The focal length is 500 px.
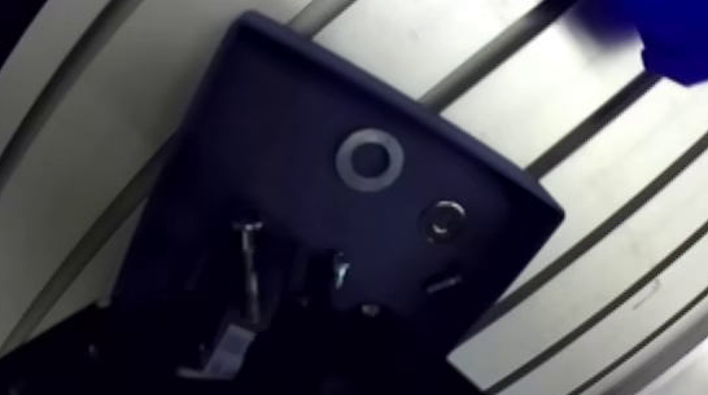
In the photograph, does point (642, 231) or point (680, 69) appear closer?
point (680, 69)

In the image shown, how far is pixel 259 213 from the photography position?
17.4 centimetres

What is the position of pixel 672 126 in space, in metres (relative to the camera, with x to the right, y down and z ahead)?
(0.140, -0.033, 0.185)

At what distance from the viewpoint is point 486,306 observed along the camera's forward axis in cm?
17.8

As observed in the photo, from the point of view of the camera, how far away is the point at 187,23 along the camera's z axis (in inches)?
5.96

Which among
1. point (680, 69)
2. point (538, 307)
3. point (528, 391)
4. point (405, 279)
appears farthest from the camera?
point (528, 391)

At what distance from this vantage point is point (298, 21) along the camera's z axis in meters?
0.160

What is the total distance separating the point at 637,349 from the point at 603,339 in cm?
3.8

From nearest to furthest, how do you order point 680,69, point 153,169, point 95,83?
1. point 680,69
2. point 95,83
3. point 153,169

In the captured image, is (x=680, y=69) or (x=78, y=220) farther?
(x=78, y=220)

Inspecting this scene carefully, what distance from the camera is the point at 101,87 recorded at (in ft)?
0.515

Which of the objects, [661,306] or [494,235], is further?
[661,306]

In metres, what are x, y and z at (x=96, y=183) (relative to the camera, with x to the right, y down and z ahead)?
(-0.099, -0.006, 0.173)

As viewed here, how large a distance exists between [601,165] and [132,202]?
0.192 metres

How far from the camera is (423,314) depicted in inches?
8.06

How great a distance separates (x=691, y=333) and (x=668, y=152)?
138 mm

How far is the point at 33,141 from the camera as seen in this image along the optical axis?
0.167m

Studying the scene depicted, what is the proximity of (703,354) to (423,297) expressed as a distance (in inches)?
8.28

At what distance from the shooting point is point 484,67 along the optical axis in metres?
0.172

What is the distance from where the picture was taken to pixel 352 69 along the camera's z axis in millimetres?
145

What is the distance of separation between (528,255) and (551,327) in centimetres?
8.3

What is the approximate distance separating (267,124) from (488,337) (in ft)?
0.479

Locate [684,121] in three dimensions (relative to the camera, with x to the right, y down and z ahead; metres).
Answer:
(0.147, -0.035, 0.185)
